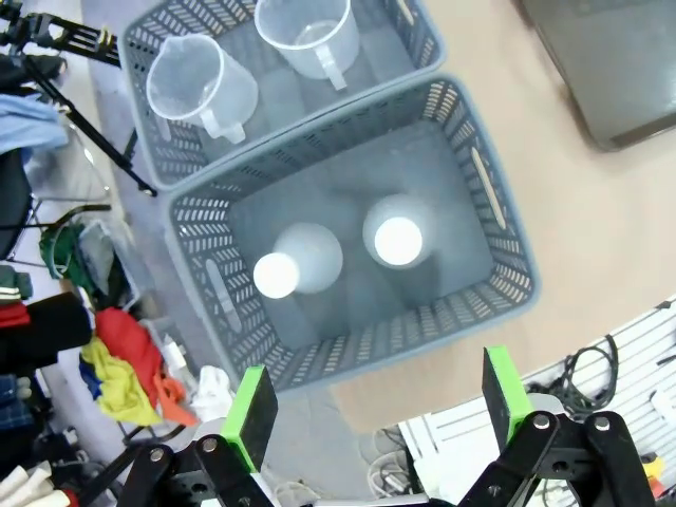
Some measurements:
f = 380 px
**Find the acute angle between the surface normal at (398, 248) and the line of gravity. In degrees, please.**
6

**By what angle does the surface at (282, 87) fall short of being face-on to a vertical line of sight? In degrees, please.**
1

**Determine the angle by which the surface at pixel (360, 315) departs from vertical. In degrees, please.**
88

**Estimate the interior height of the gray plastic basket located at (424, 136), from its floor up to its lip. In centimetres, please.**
12.2

